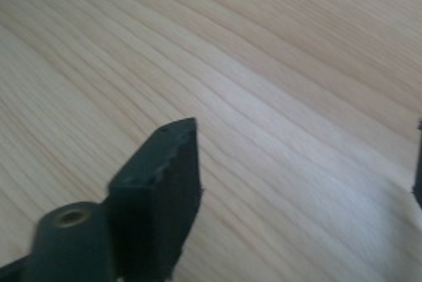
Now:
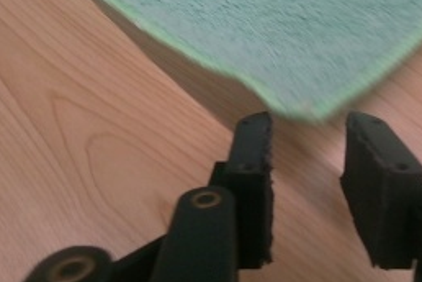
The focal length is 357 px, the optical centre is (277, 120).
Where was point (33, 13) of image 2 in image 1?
[6, 145]
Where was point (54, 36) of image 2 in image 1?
[26, 174]
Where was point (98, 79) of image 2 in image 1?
hidden
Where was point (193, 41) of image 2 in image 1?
hidden
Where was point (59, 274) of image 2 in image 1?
on the gripper
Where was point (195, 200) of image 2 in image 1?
on the gripper
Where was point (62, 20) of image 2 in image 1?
[37, 153]
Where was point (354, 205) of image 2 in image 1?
on the gripper
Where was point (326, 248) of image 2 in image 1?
out of view
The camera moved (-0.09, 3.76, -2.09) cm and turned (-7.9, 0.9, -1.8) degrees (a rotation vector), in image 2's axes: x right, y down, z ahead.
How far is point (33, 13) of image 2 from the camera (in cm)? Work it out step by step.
In image 1: (6, 145)
Lens distortion: small
Without the rotation = (6, 145) rotated by (7.9, -0.9, 1.8) degrees = (-3, 87)
Shift in y = 87 - 13 = 74 px
Pixels from centre = 87 - 120 = -33 px
Depth = (focal length × move down - pixels from centre × move ahead) / shift = (357 × 3.76 - (-33) × (-2.09)) / 74 = (1342.32 - 68.97) / 74 = 1273.35 / 74 = 17.2 cm
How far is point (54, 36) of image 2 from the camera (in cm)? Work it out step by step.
In image 1: (26, 174)
Lens distortion: small
Without the rotation = (26, 174) rotated by (7.9, -0.9, 1.8) degrees = (19, 117)
Shift in y = 117 - 36 = 81 px
Pixels from centre = 117 - 120 = -3 px
Depth = (focal length × move down - pixels from centre × move ahead) / shift = (357 × 3.76 - (-3) × (-2.09)) / 81 = (1342.32 - 6.27) / 81 = 1336.05 / 81 = 16.5 cm
